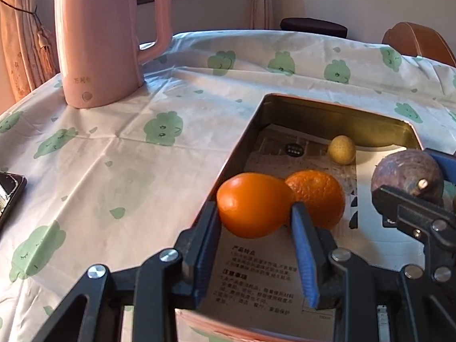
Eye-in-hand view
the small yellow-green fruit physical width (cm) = 3
